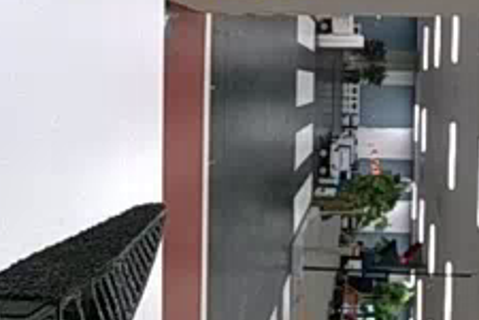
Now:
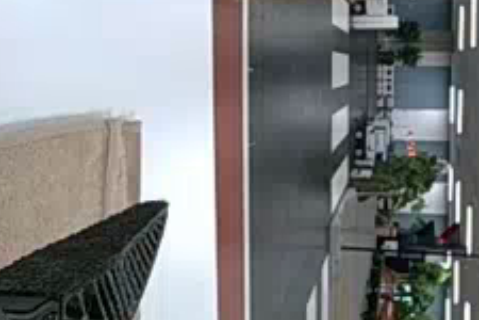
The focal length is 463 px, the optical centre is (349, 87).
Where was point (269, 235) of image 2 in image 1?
[228, 255]
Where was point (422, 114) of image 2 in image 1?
[387, 132]
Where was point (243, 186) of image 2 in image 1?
[202, 205]
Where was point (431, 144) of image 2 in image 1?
[395, 162]
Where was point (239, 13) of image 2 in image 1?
[202, 30]
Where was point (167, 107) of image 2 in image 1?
[113, 131]
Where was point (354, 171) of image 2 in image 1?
[318, 190]
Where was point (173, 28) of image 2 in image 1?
[122, 55]
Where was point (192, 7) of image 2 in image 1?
[143, 34]
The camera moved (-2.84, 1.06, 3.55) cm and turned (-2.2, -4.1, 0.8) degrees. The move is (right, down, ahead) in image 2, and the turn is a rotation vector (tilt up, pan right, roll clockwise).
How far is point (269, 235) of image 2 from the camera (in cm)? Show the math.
In image 1: (228, 255)
Lens distortion: small
With the camera's turn undone = (228, 255) rotated by (2.2, 4.1, -0.8) degrees = (266, 234)
Parallax in x = 266 - 269 = -3 px, too small to triangulate
Estimated depth ≈ 377.9 cm
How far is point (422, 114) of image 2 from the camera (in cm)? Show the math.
In image 1: (387, 132)
Lens distortion: small
With the camera's turn undone = (387, 132) rotated by (2.2, 4.1, -0.8) degrees = (421, 114)
Parallax in x = 421 - 422 = -1 px, too small to triangulate
Estimated depth ≈ 1126.1 cm
